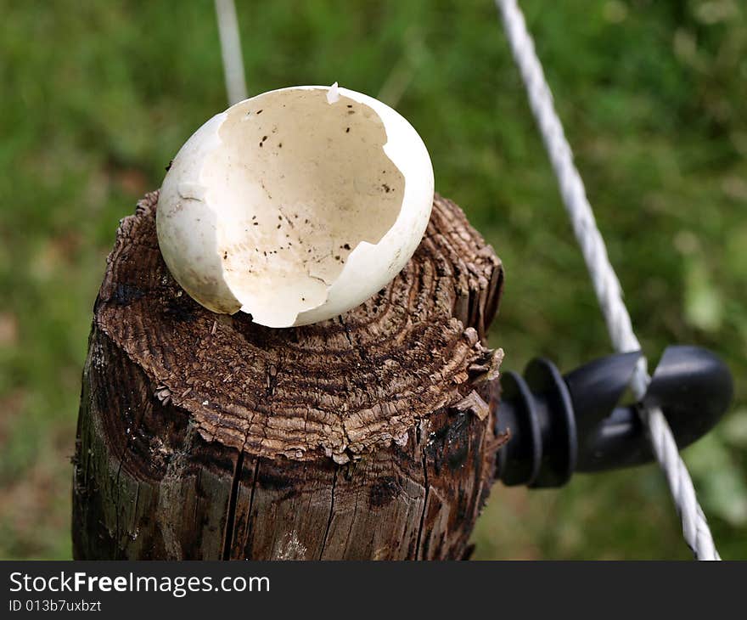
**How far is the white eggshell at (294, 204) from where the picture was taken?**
33.4 cm

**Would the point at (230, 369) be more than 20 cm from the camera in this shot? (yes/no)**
yes

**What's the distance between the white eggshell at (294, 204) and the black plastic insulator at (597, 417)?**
9.8 cm

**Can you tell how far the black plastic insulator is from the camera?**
35.6 cm

